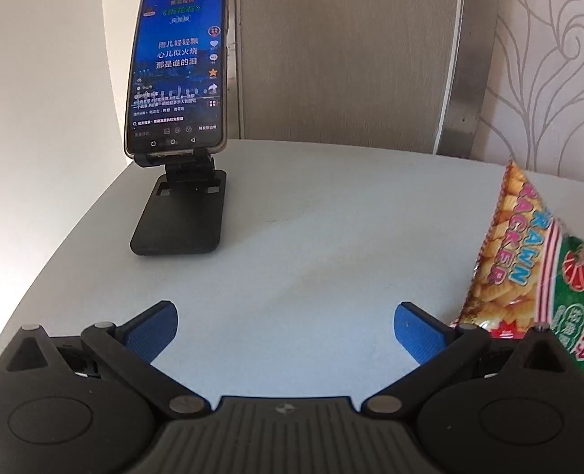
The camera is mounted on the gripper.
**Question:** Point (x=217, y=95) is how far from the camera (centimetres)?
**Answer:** Approx. 22.1 centimetres

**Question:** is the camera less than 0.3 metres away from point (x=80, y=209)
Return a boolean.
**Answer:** False

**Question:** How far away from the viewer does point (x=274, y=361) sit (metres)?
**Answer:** Approx. 0.166 metres

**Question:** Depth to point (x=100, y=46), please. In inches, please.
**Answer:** Approx. 16.2 inches

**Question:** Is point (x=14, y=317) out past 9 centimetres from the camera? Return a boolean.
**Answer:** True

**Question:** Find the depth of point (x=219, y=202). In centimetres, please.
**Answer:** Approx. 26.5 centimetres

